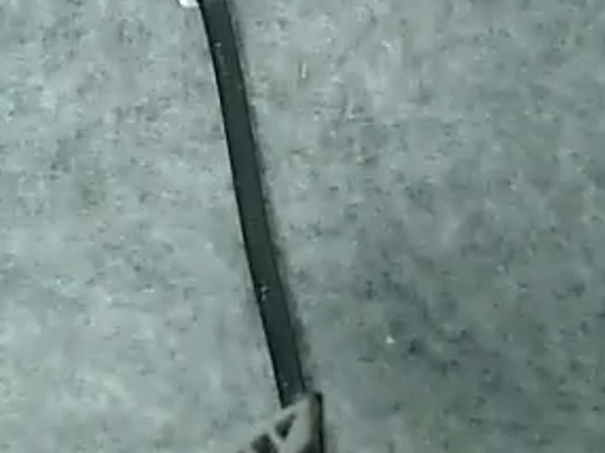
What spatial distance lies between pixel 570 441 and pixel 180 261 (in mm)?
74

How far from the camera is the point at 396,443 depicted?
164 millimetres

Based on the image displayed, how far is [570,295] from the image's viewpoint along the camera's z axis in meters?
0.16

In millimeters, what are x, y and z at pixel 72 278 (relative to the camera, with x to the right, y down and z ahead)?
(-38, 9, 166)

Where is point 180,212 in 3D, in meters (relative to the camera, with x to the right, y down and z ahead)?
(-0.020, -0.002, 0.164)

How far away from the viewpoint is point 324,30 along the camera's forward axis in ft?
0.54

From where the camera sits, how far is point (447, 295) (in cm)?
16.4

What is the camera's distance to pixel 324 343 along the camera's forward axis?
6.43 inches

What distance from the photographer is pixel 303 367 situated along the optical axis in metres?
0.17

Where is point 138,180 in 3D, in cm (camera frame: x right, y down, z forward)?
(-2.7, -0.8, 16.6)

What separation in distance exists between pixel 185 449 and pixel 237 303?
26 millimetres

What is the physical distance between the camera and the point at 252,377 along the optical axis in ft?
0.54

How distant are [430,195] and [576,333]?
0.04 metres

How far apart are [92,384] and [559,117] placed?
9.2 centimetres

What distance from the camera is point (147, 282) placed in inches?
6.52

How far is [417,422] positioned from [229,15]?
0.249 ft

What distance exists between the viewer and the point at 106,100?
0.545 ft

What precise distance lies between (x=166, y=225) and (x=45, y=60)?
0.110 ft
